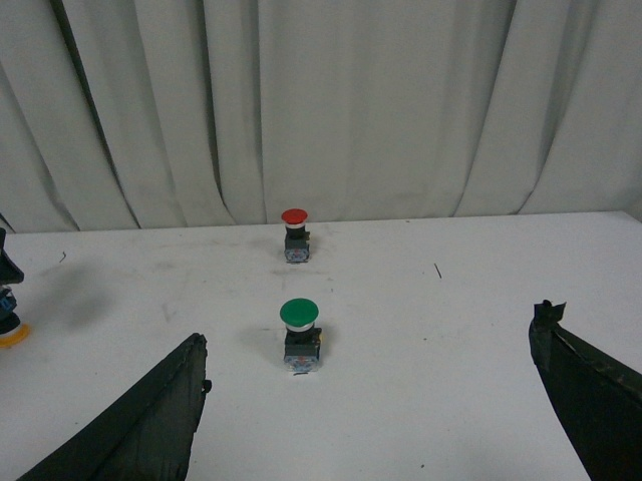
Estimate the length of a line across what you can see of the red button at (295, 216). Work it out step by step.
True size: about 3.8 cm
Opposite edges: (281, 216), (307, 216)
Apparent size = 307 - 281 = 26 px
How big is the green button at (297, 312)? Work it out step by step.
True size: about 3.6 cm
Opposite edges: (282, 318), (315, 305)
Apparent size = sqrt((315 - 282)^2 + (318 - 305)^2) = 35 px
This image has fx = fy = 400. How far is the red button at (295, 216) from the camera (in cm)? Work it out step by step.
Depth = focal length * true size / apparent size = 400 * 3.8 / 26 = 58.5 cm
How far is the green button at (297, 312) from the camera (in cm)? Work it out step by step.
Depth = focal length * true size / apparent size = 400 * 3.6 / 35 = 41.1 cm
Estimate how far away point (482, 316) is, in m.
0.497
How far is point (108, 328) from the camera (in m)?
0.497
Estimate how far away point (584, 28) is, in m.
0.537
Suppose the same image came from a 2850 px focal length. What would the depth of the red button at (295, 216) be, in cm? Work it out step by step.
Depth = focal length * true size / apparent size = 2850 * 3.8 / 26 = 416.5 cm
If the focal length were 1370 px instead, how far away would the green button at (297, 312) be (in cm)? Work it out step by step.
Depth = focal length * true size / apparent size = 1370 * 3.6 / 35 = 140.9 cm
